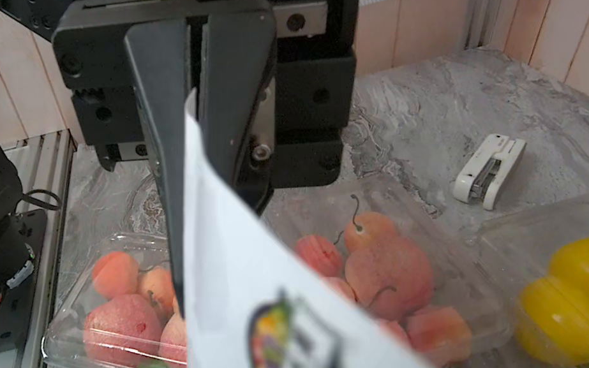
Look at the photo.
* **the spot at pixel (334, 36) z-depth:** 15.3 cm
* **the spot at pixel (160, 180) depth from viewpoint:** 11.3 cm
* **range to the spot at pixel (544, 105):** 65.9 cm
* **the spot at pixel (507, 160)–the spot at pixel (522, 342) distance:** 21.0 cm
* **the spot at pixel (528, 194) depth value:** 52.3 cm
